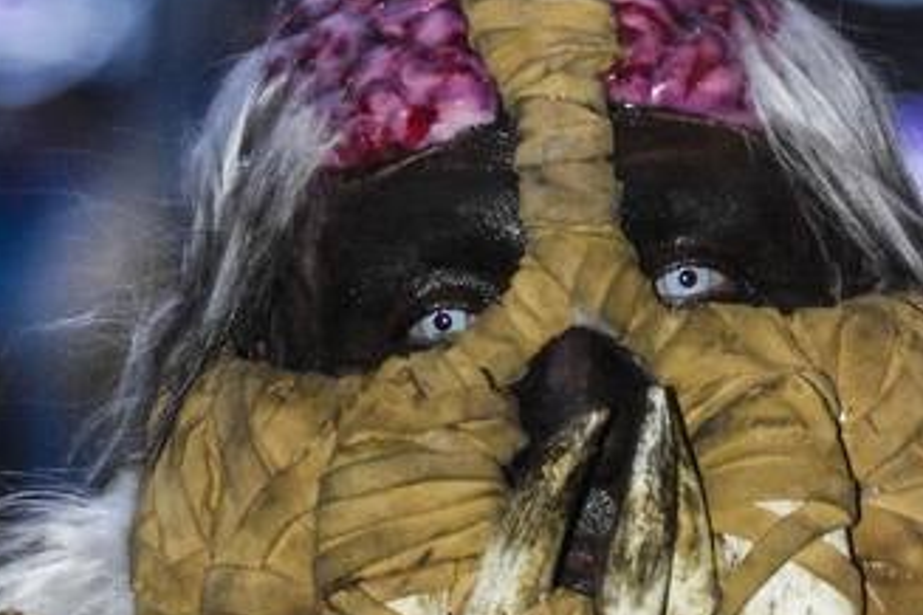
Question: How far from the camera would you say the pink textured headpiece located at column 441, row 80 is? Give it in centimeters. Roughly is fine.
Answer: 125 centimeters.

